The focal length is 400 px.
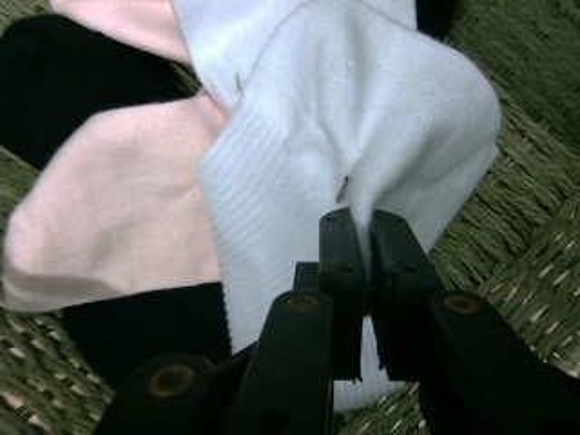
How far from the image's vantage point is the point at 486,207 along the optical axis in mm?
168

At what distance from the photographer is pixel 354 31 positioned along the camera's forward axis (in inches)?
4.04

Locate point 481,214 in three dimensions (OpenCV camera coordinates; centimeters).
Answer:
(8.5, -0.1, 16.8)

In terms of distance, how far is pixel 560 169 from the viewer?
160mm

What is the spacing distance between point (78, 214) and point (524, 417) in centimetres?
15.8

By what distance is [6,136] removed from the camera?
182 millimetres

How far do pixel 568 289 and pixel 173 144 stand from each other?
0.15 m

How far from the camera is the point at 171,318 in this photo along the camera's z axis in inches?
7.22

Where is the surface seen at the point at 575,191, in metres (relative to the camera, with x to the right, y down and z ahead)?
(0.124, -0.011, 0.160)

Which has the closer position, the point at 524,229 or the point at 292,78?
the point at 292,78

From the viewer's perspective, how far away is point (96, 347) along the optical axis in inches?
7.22

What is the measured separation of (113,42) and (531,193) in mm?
187

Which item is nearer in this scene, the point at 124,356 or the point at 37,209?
the point at 37,209

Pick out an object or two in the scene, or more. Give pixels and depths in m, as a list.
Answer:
- white sock [350,136]: 0.108 m

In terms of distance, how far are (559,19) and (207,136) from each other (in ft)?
0.49

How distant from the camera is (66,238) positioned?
6.25 inches

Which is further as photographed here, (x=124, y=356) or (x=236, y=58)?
(x=124, y=356)

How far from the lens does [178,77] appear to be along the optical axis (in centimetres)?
17.3
